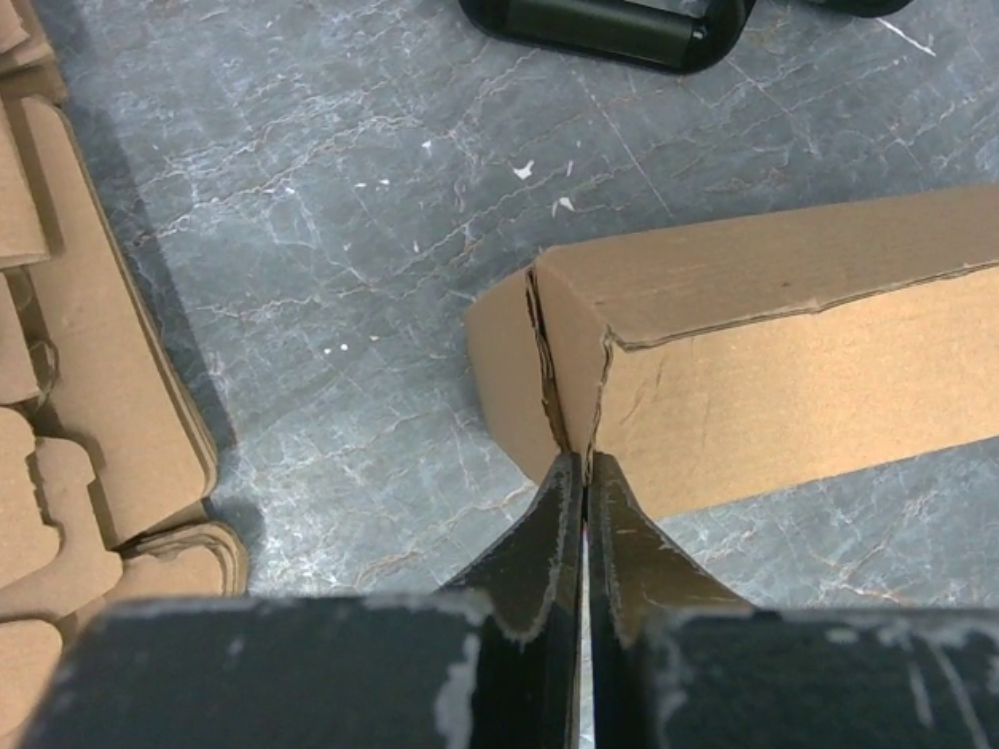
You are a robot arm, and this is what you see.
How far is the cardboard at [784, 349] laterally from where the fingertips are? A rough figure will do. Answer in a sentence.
It's 4 cm to the right.
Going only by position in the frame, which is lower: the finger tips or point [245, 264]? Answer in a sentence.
The finger tips are lower in the frame.
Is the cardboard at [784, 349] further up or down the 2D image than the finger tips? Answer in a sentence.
In the 2D image, the cardboard at [784, 349] appears further up.
